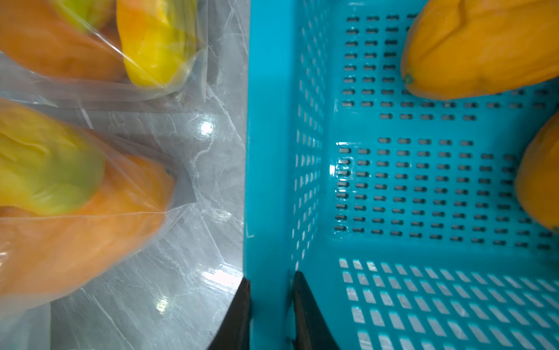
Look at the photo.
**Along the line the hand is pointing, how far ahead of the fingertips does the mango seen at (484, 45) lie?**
approx. 0.054 m

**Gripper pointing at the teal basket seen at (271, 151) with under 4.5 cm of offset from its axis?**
no

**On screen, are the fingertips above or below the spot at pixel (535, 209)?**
below

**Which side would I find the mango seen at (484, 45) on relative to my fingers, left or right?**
right

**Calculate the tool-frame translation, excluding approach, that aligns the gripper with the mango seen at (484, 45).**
right 0.107 m / up 0.097 m

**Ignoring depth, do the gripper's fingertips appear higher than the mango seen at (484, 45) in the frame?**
no

